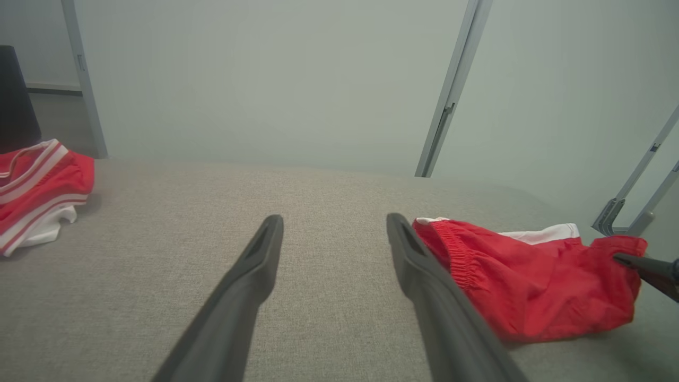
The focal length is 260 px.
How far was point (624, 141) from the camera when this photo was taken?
3.131 ft

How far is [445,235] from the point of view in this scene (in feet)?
0.84

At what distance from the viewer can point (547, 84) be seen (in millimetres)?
800

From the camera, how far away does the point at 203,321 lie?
0.196 ft

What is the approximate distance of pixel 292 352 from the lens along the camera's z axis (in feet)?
0.67

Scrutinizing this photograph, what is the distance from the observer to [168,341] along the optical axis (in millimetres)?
193

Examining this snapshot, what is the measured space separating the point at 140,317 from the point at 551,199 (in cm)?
134.7

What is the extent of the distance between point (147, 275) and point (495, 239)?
1.142 ft

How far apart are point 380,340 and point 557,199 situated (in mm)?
1222

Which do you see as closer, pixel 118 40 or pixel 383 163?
pixel 118 40

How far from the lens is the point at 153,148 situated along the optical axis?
726 mm

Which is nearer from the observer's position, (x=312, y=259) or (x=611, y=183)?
(x=312, y=259)

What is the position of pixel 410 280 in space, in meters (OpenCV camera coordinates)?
(0.022, 0.024, 0.079)

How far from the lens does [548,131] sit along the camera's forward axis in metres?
0.89

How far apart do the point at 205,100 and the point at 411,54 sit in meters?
0.57

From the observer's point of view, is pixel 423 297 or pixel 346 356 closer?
pixel 423 297

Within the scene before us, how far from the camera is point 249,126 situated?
738 mm

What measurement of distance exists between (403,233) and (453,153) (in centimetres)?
90.0

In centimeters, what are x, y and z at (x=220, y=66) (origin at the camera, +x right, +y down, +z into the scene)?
(-29.7, -33.9, 65.3)

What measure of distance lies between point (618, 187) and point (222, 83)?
1.59 m

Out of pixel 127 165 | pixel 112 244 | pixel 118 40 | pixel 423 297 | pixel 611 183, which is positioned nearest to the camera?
pixel 423 297

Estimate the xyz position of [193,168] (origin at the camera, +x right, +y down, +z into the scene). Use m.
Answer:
(-0.247, -0.056, 0.443)

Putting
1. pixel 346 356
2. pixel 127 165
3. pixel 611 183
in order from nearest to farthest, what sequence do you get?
pixel 346 356 < pixel 127 165 < pixel 611 183
